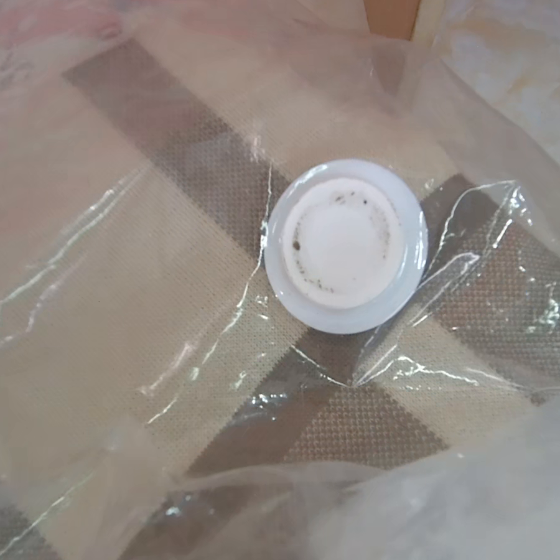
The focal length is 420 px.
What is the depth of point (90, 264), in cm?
12.3
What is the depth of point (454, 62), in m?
0.282
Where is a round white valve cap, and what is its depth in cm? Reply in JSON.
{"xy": [346, 247], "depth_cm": 11.6}
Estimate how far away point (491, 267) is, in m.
0.127
